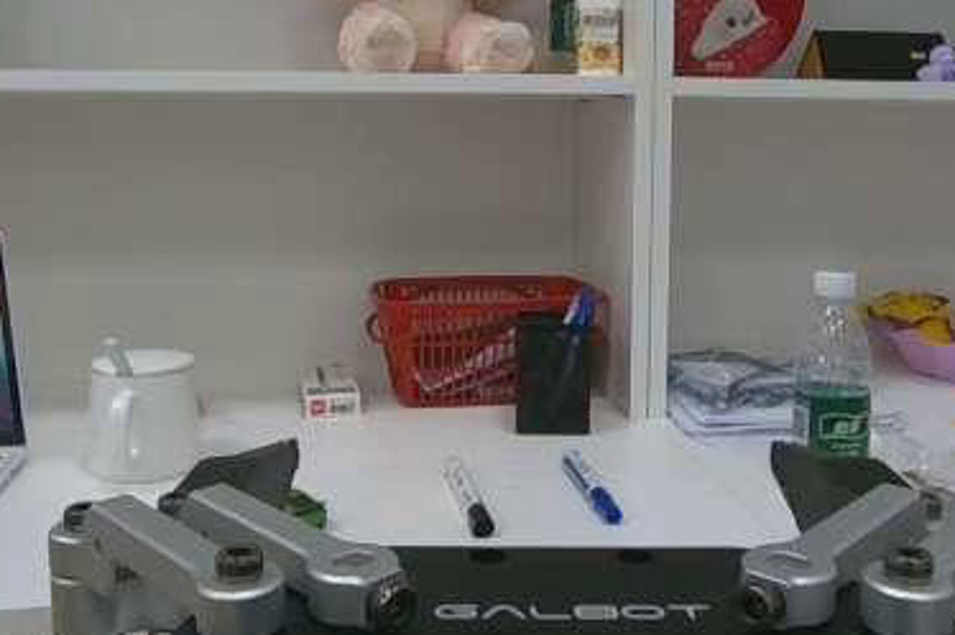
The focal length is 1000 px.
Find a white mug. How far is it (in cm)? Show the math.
Location: (146, 414)
Opposite edges: (141, 350), (141, 483)
Size in pixels = 483 - 350 = 133 px
True size ≈ 11.0 cm
Depth = focal length * true size / size in pixels = 1000 * 11.0 / 133 = 82.7 cm
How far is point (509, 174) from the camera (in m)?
1.208
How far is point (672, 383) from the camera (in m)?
1.051
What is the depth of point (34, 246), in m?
1.129
